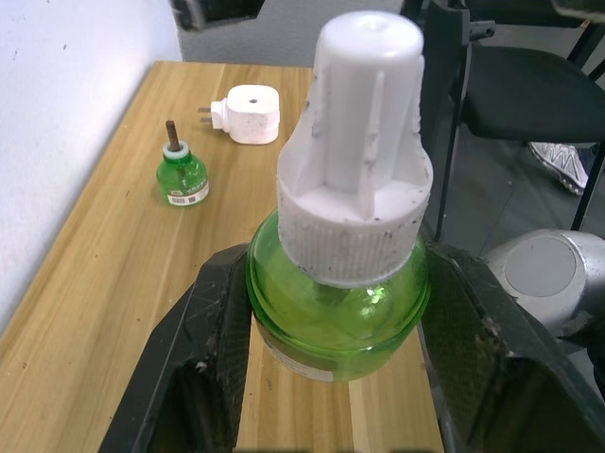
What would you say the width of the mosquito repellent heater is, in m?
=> 0.076 metres.
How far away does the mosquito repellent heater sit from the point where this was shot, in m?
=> 0.385 metres.
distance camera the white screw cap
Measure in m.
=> 0.057 metres.
